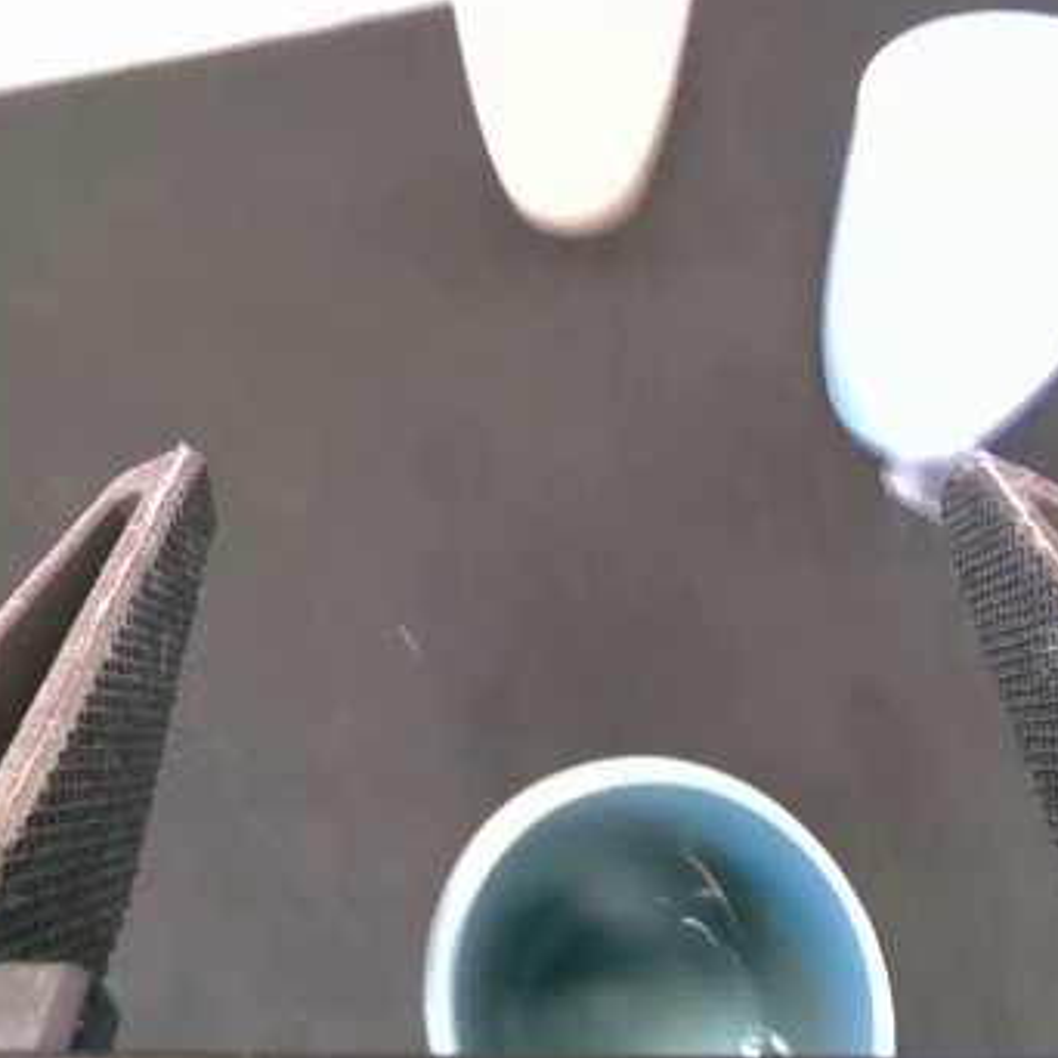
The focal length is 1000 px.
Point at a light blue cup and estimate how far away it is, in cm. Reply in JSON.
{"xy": [651, 929], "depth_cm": 24.3}
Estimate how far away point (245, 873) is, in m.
0.265
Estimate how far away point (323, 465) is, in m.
0.334
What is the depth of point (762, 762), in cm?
26.8
